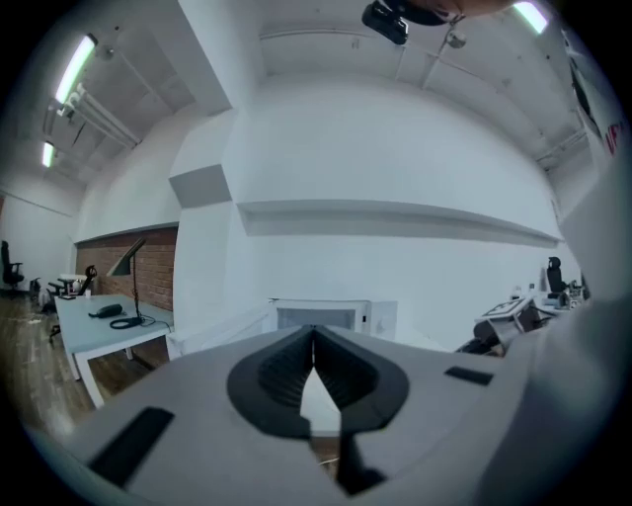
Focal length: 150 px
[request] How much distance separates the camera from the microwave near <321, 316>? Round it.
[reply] 51 centimeters
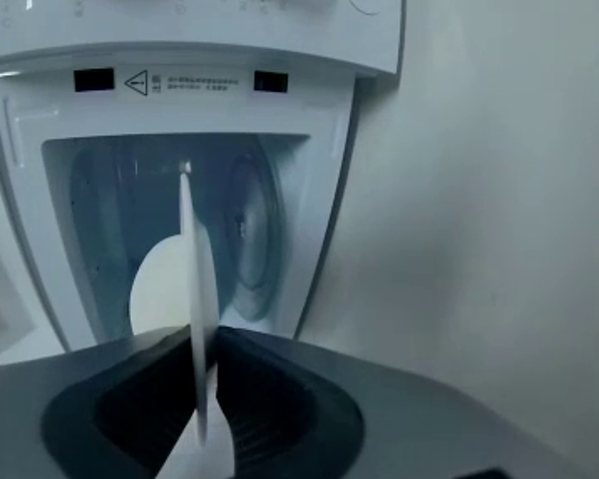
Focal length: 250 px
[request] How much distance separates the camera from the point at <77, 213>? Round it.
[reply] 13 centimeters
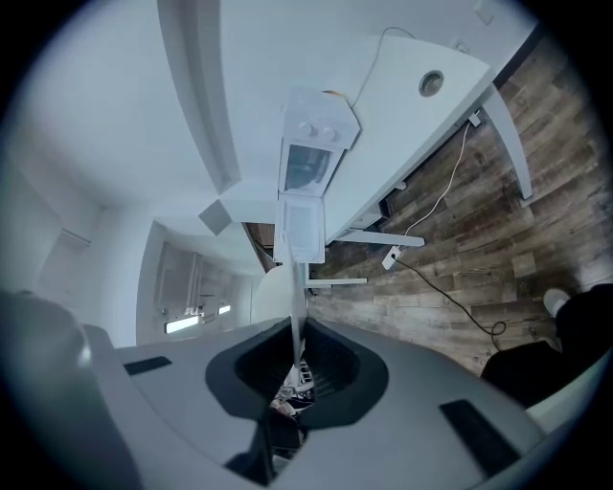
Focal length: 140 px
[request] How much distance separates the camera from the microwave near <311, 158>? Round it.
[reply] 56 centimeters
